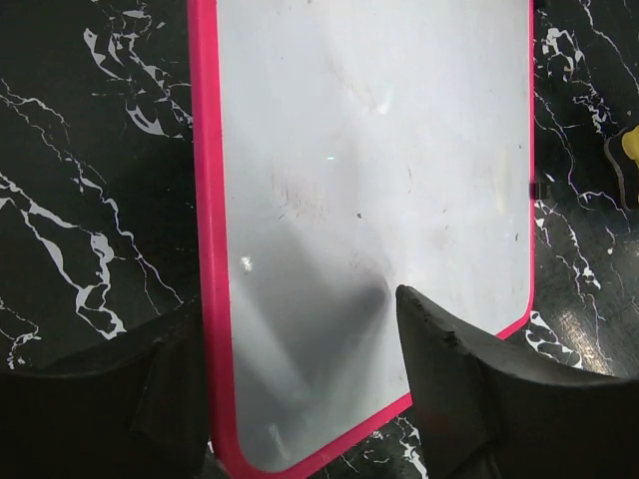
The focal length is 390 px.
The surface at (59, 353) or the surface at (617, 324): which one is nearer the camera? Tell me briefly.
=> The surface at (59, 353) sits closer.
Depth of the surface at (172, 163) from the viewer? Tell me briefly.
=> 265 millimeters.
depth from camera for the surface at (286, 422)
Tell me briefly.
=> Its depth is about 121 millimeters.
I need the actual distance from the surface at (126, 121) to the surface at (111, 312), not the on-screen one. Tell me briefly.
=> Around 129 millimeters, point to point.
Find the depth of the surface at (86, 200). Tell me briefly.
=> Looks like 254 millimeters.
